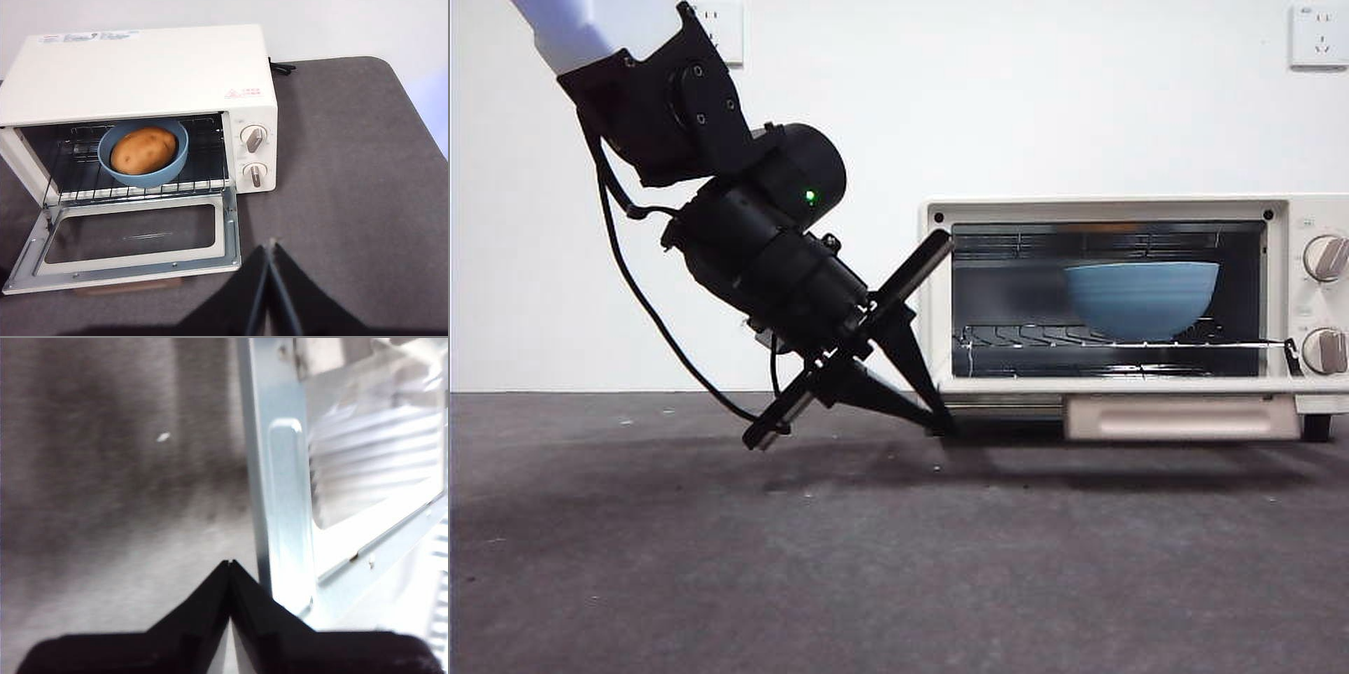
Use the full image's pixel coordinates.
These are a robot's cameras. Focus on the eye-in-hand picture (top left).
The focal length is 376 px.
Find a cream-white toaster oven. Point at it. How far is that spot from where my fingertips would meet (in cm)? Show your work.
Where the fingertips would meet: pixel (270, 253), depth ≈ 13.4 cm
Cream-white toaster oven: pixel (148, 74), depth ≈ 51.5 cm
Ahead = object depth − fingertip depth = 51.5 − 13.4 = 38.1 cm
Right of the fingertips ≈ -16.6 cm
Down from the fingertips ≈ -17.1 cm
Distance = √(ahead² + right² + down²) = √(38.1² + (-16.6)² + (-17.1)²) = 44.9 cm
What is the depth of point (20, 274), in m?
0.49
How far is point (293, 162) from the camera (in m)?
0.69
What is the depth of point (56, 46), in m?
0.55
